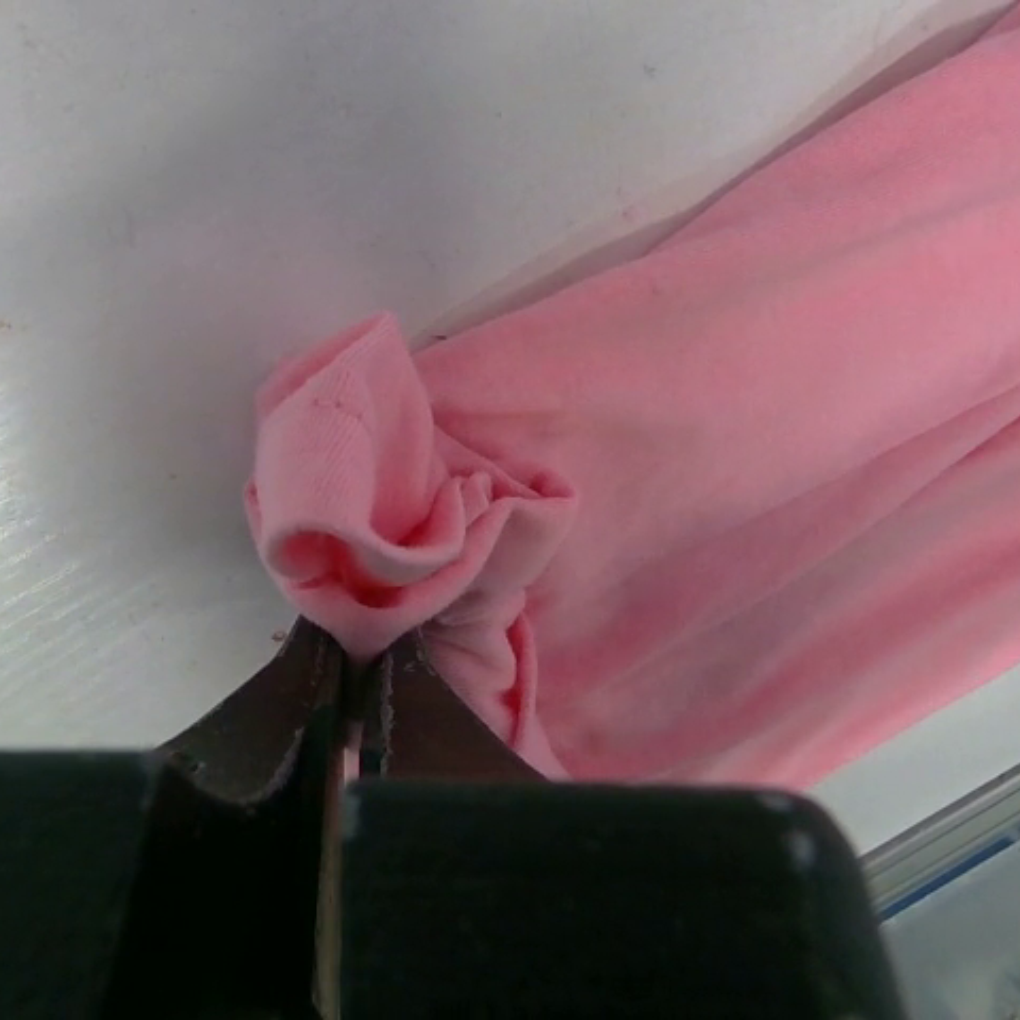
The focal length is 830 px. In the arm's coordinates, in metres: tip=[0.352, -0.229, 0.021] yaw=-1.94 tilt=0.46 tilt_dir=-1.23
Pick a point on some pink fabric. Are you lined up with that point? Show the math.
Pink fabric: pixel (710, 515)
Where the gripper would land: (358, 591)
Gap right in the picture ≈ 0.077 m
Gap up in the picture ≈ 0.002 m
Picture right, in the arm's axes = (cos(yaw), sin(yaw)) = (cos(-1.94), sin(-1.94)) = (-0.361, -0.933)
Picture up, in the arm's axes = (-sin(yaw), cos(yaw)) = (0.933, -0.361)
Move = gap right * picture right + gap up * picture up = 0.077 * (-0.361, -0.933) + 0.002 * (0.933, -0.361) = (-0.026, -0.073) m
Target = tip + move = (0.352, -0.229) + (-0.026, -0.073) = (0.326, -0.302) m
Length of the move = sqrt((-0.026)^2 + (-0.073)^2) = 0.077 m
Lined up (within 0.02 m)? 0.077 >= 0.02, so no
